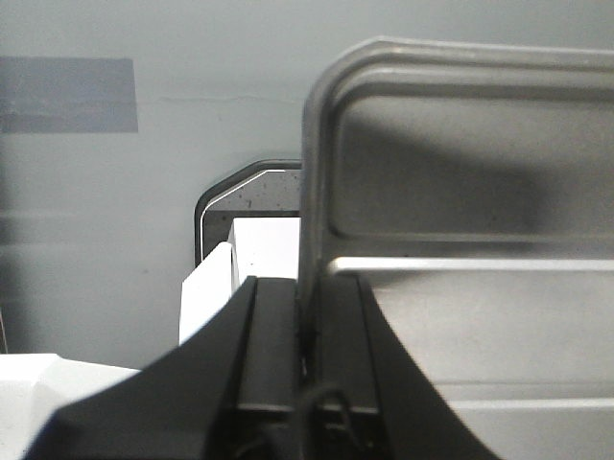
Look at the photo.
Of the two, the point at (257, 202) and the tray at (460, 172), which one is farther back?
The point at (257, 202) is the farther one.
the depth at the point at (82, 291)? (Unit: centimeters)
Approximately 96.2 cm.
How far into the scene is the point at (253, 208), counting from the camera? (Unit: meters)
It's 1.002 m away.
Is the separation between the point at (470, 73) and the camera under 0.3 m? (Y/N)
Y
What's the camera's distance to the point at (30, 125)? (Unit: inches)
Approximately 34.3 in.
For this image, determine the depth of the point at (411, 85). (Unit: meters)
Around 0.127 m.
